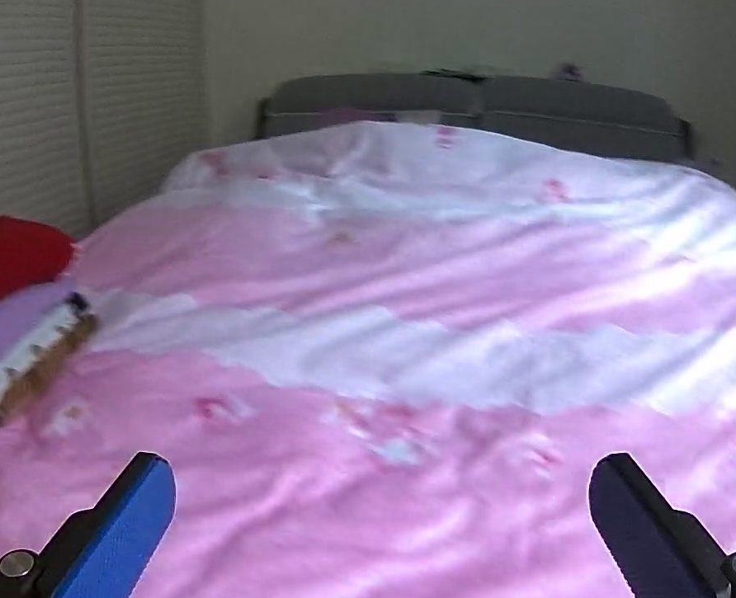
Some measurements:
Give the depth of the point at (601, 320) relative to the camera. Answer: 59.1 centimeters.
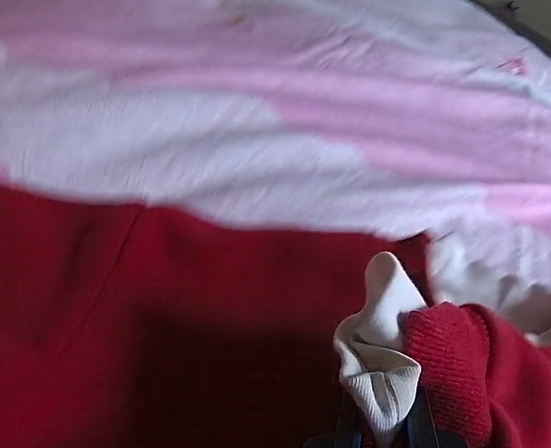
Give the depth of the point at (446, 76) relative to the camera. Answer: 42.1 centimeters.
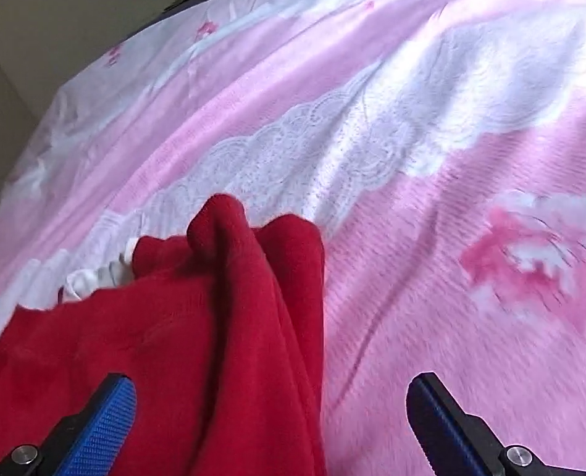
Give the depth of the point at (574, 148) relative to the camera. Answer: 14.9 centimeters.
